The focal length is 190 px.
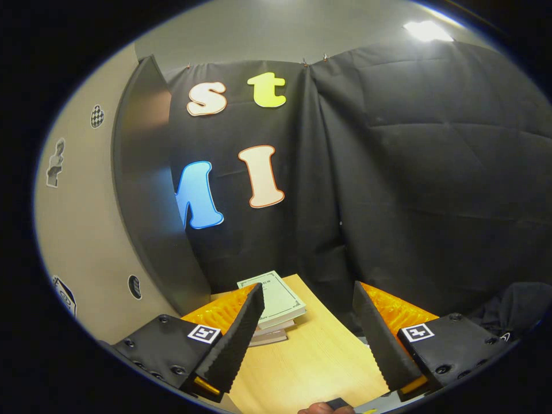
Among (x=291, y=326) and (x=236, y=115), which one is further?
(x=236, y=115)

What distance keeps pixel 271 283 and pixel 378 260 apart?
0.212m

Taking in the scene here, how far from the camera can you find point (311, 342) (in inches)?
7.79

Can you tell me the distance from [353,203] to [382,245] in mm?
109

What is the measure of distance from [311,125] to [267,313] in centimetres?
42.9

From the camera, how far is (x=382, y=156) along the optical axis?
0.276 meters

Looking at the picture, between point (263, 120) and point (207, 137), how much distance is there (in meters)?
0.131

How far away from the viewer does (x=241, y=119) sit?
1.185 feet

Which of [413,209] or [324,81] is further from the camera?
[324,81]

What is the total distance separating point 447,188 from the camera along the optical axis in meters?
0.192

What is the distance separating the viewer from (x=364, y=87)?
0.266 meters

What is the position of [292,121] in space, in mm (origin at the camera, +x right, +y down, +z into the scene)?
(32, -230, 389)

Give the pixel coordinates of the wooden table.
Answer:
[312, 367]

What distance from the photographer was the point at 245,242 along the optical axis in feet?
1.288

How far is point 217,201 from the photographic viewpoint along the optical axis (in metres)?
0.363

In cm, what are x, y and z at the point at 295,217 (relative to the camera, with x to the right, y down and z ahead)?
(4.4, 2.8, 41.7)

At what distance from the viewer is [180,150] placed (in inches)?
12.61

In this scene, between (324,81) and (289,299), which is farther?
(324,81)
